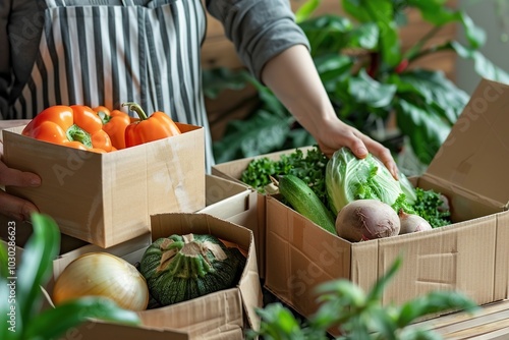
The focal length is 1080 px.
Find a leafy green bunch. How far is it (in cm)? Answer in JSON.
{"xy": [289, 166], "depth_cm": 177.9}
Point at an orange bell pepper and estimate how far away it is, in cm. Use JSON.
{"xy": [70, 128], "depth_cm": 151.4}
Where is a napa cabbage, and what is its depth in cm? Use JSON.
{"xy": [363, 181], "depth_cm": 165.1}
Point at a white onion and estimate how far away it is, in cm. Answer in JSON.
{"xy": [102, 281], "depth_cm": 135.4}
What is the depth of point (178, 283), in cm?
138.9
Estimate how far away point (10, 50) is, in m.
1.776
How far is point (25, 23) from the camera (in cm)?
173.9
